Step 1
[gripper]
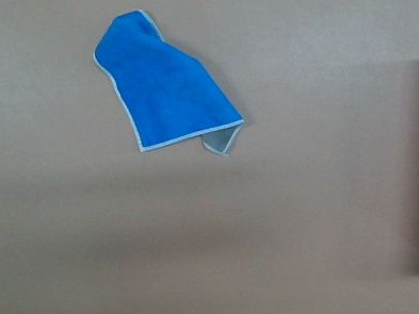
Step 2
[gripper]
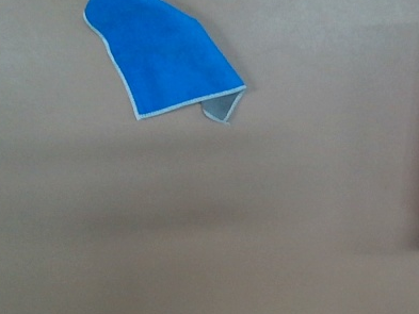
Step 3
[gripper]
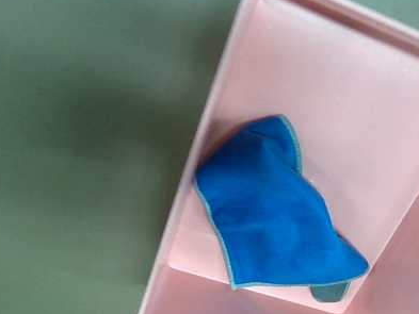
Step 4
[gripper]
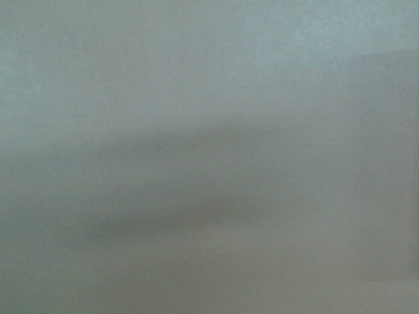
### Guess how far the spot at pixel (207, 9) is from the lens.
Roughly 55.4 centimetres

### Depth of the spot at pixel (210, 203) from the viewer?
Roughly 60.8 centimetres

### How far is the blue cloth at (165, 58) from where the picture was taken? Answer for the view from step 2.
Roughly 58.2 centimetres

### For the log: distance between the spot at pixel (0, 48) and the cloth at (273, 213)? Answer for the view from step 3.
Roughly 28.0 centimetres

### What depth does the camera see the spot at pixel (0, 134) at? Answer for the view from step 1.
Roughly 67.1 centimetres

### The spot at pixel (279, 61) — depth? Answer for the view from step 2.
Roughly 56.9 centimetres

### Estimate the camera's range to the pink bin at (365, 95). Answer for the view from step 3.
Roughly 36.6 centimetres

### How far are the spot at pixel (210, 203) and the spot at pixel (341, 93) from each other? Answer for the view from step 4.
Roughly 24.3 centimetres

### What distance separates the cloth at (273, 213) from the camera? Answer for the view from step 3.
Roughly 39.0 centimetres

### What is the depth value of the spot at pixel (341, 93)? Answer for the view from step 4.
Roughly 55.1 centimetres

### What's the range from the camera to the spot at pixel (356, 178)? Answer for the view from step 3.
Roughly 39.8 centimetres

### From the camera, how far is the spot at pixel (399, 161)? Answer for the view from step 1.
Roughly 59.4 centimetres

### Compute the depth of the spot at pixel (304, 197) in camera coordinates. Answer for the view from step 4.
Roughly 58.7 centimetres

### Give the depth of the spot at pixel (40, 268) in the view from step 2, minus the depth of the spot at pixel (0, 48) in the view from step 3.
30.2 centimetres

